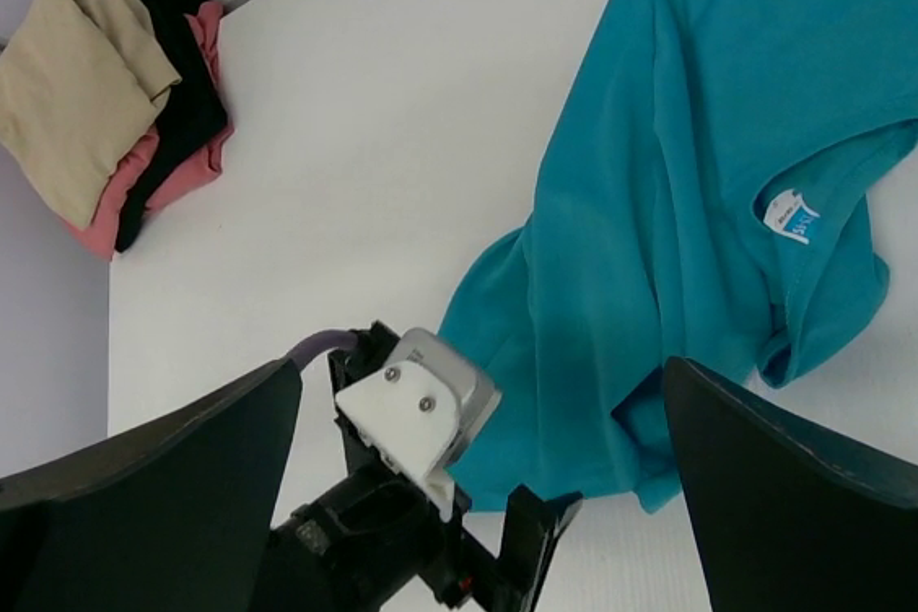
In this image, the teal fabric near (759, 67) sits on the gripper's right.
